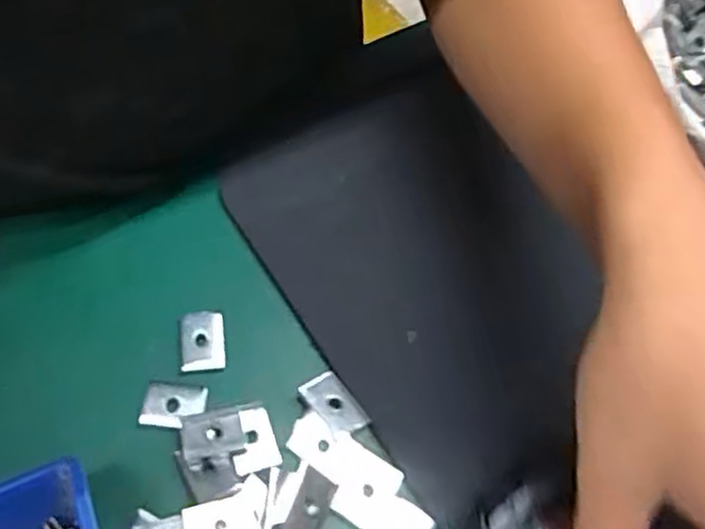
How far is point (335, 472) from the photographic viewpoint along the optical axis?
1.033 ft

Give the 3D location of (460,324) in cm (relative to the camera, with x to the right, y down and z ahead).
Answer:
(4.8, 2.6, 35.1)

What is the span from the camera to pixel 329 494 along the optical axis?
0.310 meters

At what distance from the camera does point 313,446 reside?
317 millimetres

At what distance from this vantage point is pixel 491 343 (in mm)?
348

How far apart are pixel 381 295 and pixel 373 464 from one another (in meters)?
0.079

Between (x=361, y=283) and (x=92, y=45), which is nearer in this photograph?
(x=92, y=45)

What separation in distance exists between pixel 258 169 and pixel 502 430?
0.174m

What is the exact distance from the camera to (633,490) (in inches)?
9.66

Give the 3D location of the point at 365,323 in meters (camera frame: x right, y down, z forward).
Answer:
(0.003, 0.026, 0.348)

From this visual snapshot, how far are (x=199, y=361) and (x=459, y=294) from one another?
0.131 metres

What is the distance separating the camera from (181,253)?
1.156 feet

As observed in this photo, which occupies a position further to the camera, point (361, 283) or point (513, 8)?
point (361, 283)

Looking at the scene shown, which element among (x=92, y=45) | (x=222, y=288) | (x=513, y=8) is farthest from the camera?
(x=222, y=288)

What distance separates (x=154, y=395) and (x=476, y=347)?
0.497 ft

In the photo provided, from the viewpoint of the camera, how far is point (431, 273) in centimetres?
36.1

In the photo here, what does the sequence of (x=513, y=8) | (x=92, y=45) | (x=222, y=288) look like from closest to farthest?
1. (x=92, y=45)
2. (x=513, y=8)
3. (x=222, y=288)

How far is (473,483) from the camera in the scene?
1.042 feet

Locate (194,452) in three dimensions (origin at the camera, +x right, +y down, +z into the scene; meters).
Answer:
(-0.070, 0.079, 0.303)

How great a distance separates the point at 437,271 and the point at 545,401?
74 millimetres

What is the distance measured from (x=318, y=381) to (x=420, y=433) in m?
0.049

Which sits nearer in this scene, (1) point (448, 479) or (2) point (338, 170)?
(1) point (448, 479)

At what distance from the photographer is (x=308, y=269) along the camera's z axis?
1.171 ft
